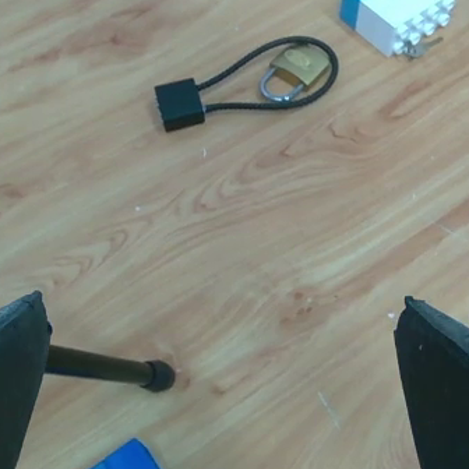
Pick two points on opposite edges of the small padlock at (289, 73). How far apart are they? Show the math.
Real size ≈ 5.7 cm
Opposite edges: (263, 95), (320, 49)
Apparent size = sqrt((320 - 263)^2 + (95 - 49)^2) = 73 px
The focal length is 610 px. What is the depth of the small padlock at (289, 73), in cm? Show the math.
Depth = focal length * real size / apparent size = 610 * 5.7 / 73 = 47.6 cm
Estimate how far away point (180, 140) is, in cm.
44.8
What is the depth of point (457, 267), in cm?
38.5
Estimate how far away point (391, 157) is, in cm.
42.8
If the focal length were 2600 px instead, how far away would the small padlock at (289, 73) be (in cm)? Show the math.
Depth = focal length * real size / apparent size = 2600 * 5.7 / 73 = 203.0 cm
